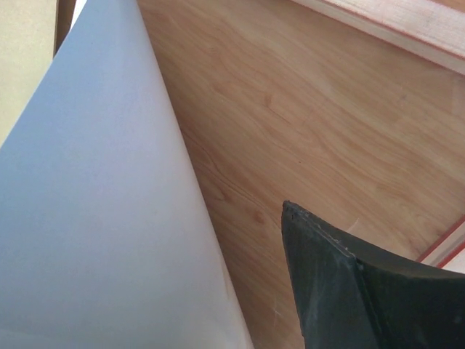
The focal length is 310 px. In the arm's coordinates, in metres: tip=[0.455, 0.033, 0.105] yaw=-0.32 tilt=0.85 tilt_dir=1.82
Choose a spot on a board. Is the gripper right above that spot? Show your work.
Board: pixel (330, 123)
Spot straight below the gripper: (256, 177)
Gap right in the image ~ 0.048 m
Gap up in the image ~ 0.039 m
Image right, in the arm's axes = (cos(yaw), sin(yaw)) = (cos(-0.32), sin(-0.32)) = (0.949, -0.315)
Image up, in the arm's axes = (-sin(yaw), cos(yaw)) = (0.315, 0.949)
Move = gap right * image right + gap up * image up = 0.048 * (0.949, -0.315) + 0.039 * (0.315, 0.949) = (0.058, 0.022) m
Target = tip + move = (0.455, 0.033) + (0.058, 0.022) = (0.513, 0.055) m
Length of the move = sqrt(0.058**2 + 0.022**2) = 0.062 m
Lined up (within 0.02 m)? 0.062 >= 0.02, so no
